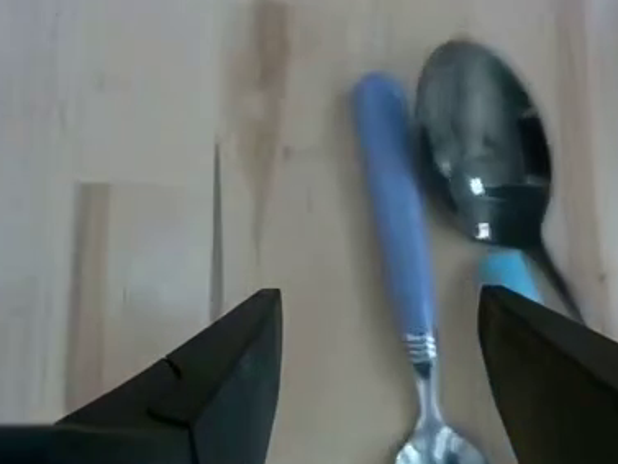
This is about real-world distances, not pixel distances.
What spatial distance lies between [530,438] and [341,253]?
9.2 cm

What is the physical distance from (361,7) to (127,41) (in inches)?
3.17

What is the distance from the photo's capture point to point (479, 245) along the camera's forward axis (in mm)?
177

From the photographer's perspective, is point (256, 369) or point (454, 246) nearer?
point (256, 369)

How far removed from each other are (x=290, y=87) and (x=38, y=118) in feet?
0.269

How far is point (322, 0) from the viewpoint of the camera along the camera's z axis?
0.607ft

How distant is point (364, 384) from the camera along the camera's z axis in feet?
0.562

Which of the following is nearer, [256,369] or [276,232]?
[256,369]

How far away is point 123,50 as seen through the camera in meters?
0.180

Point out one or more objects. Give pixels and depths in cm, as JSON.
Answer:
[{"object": "blue-handled spoon", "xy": [394, 281], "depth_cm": 17.2}, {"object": "silver spoon", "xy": [484, 166], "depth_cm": 16.7}]

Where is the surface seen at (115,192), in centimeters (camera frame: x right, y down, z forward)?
(-6.2, -1.3, 17.5)

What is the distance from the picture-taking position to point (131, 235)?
173mm

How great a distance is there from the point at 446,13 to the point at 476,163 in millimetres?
60

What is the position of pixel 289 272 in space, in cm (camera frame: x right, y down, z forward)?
(-0.6, 1.3, 17.4)

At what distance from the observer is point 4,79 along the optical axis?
0.581 ft

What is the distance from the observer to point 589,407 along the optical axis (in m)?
0.073

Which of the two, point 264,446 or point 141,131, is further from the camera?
point 141,131

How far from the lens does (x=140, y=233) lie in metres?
0.174
